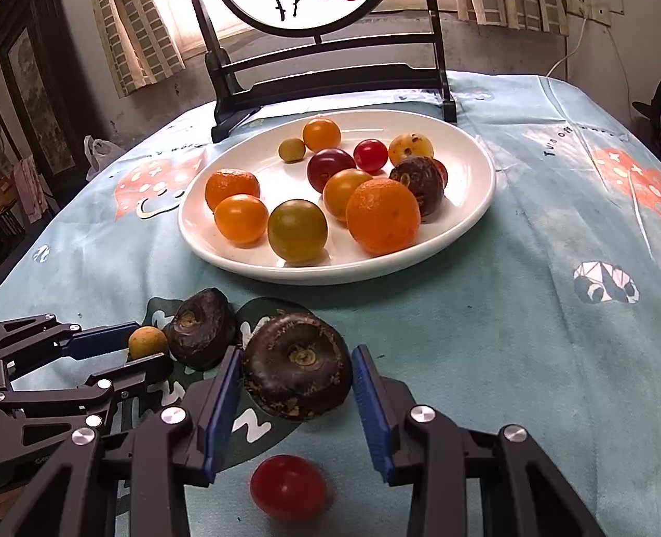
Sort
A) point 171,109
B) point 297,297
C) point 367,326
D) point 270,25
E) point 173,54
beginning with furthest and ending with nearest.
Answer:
point 171,109 > point 173,54 > point 270,25 > point 297,297 > point 367,326

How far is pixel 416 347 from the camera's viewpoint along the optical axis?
155 mm

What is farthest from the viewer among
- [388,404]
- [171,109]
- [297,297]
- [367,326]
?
[171,109]

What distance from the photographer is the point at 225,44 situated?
0.920 metres

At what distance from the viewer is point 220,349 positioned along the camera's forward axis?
167mm

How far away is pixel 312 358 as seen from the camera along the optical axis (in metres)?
0.115

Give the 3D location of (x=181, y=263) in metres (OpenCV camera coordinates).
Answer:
(-0.119, -0.004, 0.236)

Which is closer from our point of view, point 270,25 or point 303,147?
point 303,147

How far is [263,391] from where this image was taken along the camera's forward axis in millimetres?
107

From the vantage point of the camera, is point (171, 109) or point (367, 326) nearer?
point (367, 326)

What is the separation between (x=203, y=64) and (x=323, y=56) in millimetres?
478

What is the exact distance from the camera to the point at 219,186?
0.236 meters

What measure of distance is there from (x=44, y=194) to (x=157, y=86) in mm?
1076

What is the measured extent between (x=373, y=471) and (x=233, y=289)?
14.2cm

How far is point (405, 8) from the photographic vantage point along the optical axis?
0.730 meters

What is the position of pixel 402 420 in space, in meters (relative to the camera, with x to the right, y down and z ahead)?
(0.021, 0.041, 0.080)

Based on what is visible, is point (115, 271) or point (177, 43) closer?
point (115, 271)

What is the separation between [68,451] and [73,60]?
1824mm

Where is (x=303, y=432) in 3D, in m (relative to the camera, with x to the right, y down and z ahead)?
(-0.011, 0.077, 0.135)

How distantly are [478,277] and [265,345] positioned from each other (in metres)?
0.132

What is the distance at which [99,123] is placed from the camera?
1.213 m

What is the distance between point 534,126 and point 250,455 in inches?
16.43

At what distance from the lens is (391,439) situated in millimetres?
72
